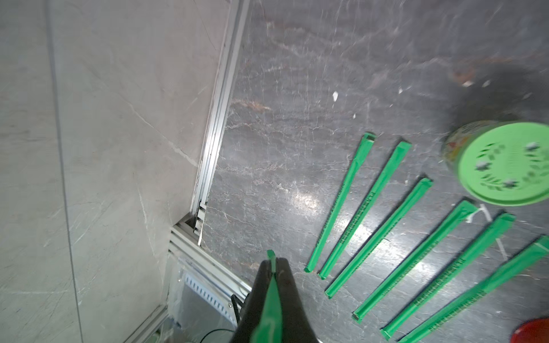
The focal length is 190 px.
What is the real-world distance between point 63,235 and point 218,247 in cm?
23.3

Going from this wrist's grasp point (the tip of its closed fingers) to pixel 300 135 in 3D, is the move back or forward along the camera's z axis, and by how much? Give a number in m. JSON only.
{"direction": "forward", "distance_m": 0.181}

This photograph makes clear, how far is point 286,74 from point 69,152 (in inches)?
10.55

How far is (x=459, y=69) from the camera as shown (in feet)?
0.636

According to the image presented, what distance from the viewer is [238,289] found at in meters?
0.408

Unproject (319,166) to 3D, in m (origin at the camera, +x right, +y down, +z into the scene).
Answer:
(0.065, 0.003, 0.276)

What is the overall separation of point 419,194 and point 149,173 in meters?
0.398

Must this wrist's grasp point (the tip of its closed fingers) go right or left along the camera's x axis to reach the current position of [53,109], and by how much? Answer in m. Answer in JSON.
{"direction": "left", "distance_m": 0.212}

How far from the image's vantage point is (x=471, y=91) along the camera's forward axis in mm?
194

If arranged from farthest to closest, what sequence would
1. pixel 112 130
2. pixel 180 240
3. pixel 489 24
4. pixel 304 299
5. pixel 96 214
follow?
1. pixel 180 240
2. pixel 304 299
3. pixel 96 214
4. pixel 112 130
5. pixel 489 24

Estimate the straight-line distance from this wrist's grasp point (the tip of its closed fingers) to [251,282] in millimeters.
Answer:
343

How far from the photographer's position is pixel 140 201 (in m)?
0.334

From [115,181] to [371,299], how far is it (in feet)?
1.355

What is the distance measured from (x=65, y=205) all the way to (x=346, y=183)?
35.2cm

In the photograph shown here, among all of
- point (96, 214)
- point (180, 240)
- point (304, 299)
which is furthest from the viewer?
point (180, 240)

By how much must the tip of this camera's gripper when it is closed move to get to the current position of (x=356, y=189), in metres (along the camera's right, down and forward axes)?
(0.113, -0.018, 0.168)

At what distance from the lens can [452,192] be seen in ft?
0.725

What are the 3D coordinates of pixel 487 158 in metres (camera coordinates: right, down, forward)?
(0.183, -0.005, 0.164)

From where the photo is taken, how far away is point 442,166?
21.8cm

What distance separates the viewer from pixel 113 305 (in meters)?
0.384

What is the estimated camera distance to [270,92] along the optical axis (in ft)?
0.914

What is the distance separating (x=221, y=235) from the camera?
15.33 inches

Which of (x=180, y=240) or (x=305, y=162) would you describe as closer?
(x=305, y=162)

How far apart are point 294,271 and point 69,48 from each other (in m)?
0.392

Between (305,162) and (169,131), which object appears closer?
(305,162)

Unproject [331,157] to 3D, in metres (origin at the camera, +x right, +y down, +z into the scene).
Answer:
(0.079, -0.009, 0.266)
